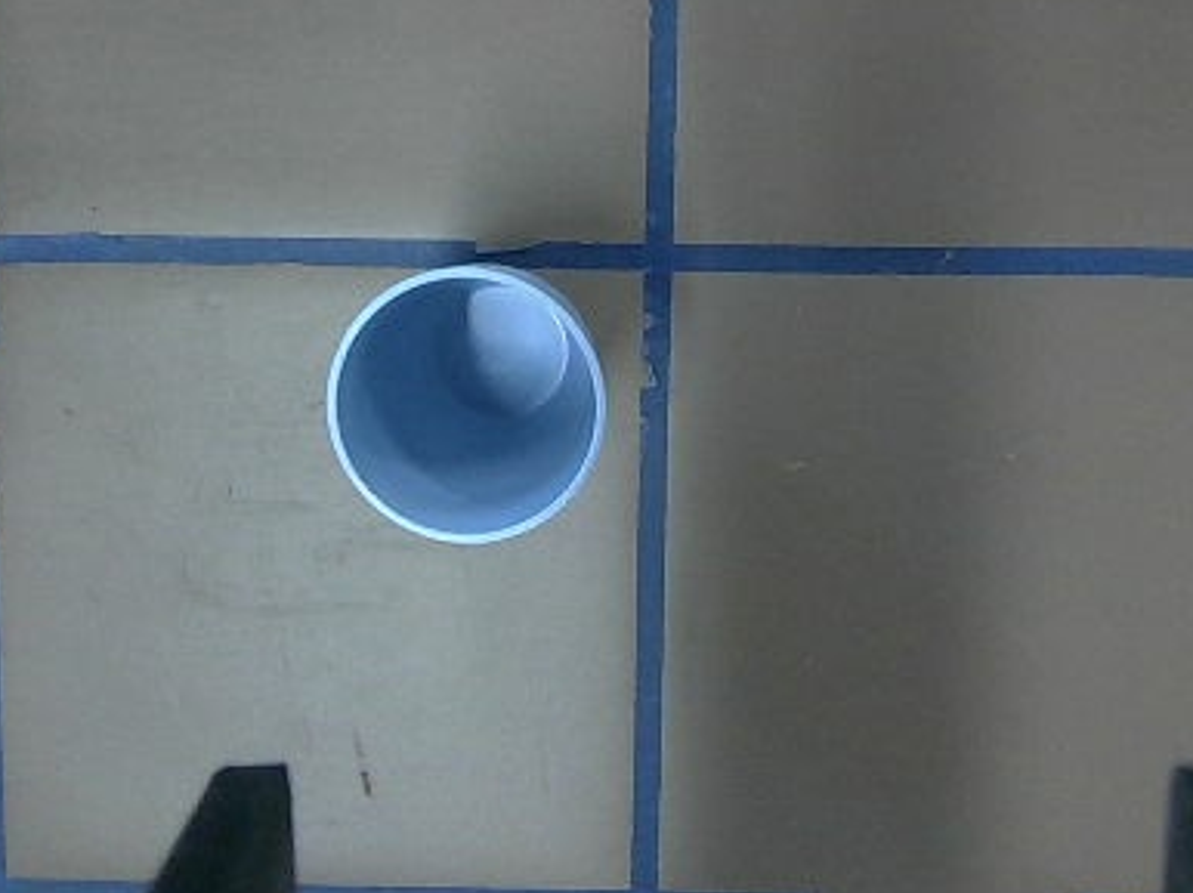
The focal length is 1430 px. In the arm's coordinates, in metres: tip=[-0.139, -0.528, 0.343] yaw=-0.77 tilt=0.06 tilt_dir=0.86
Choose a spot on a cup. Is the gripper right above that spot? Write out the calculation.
Cup: pixel (465, 403)
Spot straight below the gripper: (655, 394)
Gap right in the picture ≈ -0.067 m
Gap up in the picture ≈ -0.003 m
Picture right, in the arm's axes = (cos(yaw), sin(yaw)) = (cos(-0.77), sin(-0.77)) = (0.718, -0.696)
Picture up, in the arm's axes = (-sin(yaw), cos(yaw)) = (0.696, 0.718)
Move = gap right · picture right + gap up · picture up = -0.067 · (0.718, -0.696) + (-0.003) · (0.696, 0.718) = (-0.050, 0.044) m
Goal = tip + move = (-0.139, -0.528) + (-0.050, 0.044) = (-0.189, -0.484) m
Distance to move = √((-0.050)² + 0.044²) = 0.067 m
Lined up (within 0.02 m)? 0.067 ≥ 0.02, so no
